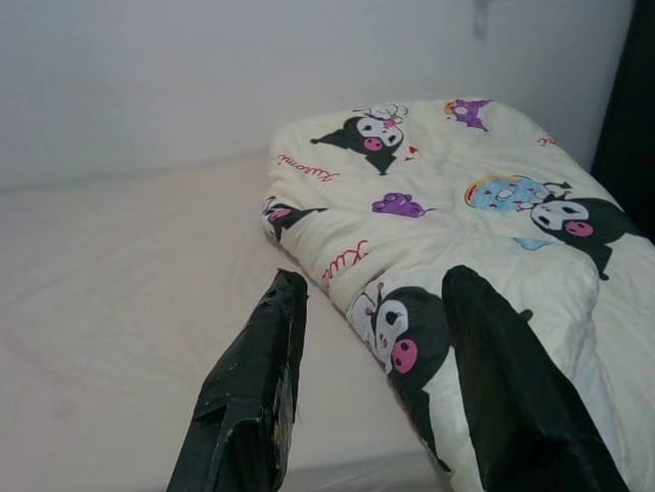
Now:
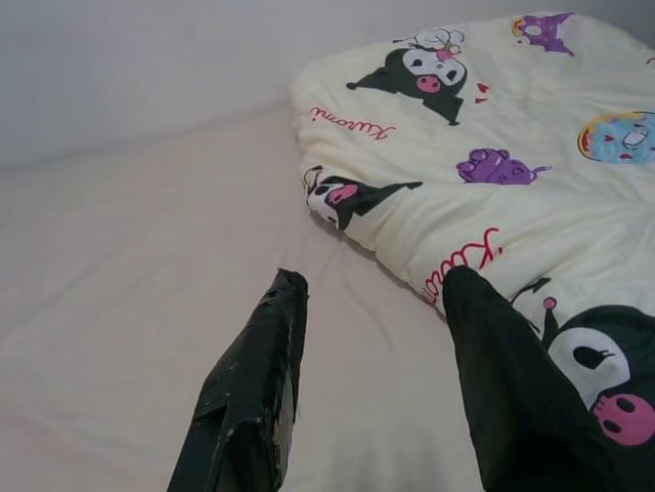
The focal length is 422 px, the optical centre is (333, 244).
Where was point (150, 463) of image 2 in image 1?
[113, 384]
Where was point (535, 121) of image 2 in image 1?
[442, 177]
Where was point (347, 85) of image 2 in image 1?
[311, 140]
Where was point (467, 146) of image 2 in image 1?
[385, 190]
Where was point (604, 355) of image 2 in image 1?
[397, 315]
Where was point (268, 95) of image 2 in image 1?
[258, 144]
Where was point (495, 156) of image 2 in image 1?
[402, 198]
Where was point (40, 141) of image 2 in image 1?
[78, 165]
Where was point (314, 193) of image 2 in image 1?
[264, 214]
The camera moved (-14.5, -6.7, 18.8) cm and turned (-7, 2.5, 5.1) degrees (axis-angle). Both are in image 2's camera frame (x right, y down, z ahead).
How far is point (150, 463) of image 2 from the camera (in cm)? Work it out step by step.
In image 1: (113, 384)
Lens distortion: small
Without the rotation = (113, 384) rotated by (7, -2.5, -5.1) degrees = (108, 351)
Disparity in y = 351 - 463 = -112 px
Pixels from centre = 351 - 244 = 107 px
Depth = (focal length * move down - pixels from centre * move ahead) / disparity = (422 * (-6.7) - 107 * 18.8) / (-112) = (-2827.4 - 2011.6) / (-112) = -4839 / (-112) = 43.2 cm
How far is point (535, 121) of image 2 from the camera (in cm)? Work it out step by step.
In image 1: (442, 177)
Lens distortion: small
Without the rotation = (442, 177) rotated by (7, -2.5, -5.1) degrees = (417, 115)
Disparity in x = 417 - 535 = -118 px
Pixels from centre = 417 - 333 = 84 px
Depth = (focal length * move right - pixels from centre * move ahead) / disparity = (422 * (-14.5) - 84 * 18.8) / (-118) = (-6119 - 1579.2) / (-118) = -7698.2 / (-118) = 65.2 cm
